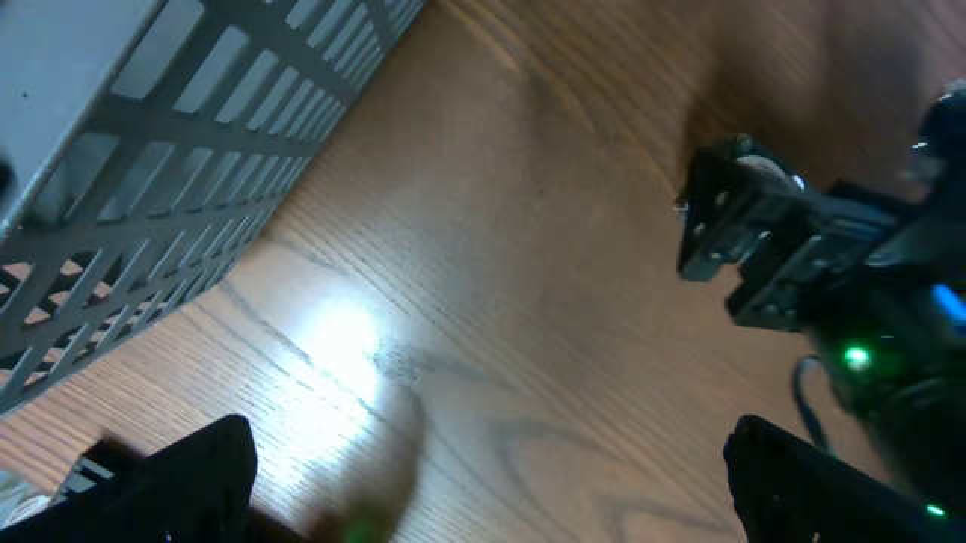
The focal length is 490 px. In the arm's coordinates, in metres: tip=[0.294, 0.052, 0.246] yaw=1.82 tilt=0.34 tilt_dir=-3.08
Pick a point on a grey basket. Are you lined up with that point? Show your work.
Grey basket: pixel (172, 112)
Where the gripper would land: (460, 275)
Offset right in the image ≈ -0.081 m
Offset up in the image ≈ 0.070 m
Image right, in the arm's axes = (cos(yaw), sin(yaw)) = (cos(1.82), sin(1.82)) = (-0.247, 0.969)
Image up, in the arm's axes = (-sin(yaw), cos(yaw)) = (-0.969, -0.247)
Move = offset right × image right + offset up × image up = -0.081 × (-0.247, 0.969) + 0.070 × (-0.969, -0.247) = (-0.048, -0.096) m
Target = tip + move = (0.294, 0.052) + (-0.048, -0.096) = (0.246, -0.044) m
Length of the move = √((-0.048)² + (-0.096)²) = 0.107 m
Lined up (within 0.02 m)? 0.107 ≥ 0.02, so no
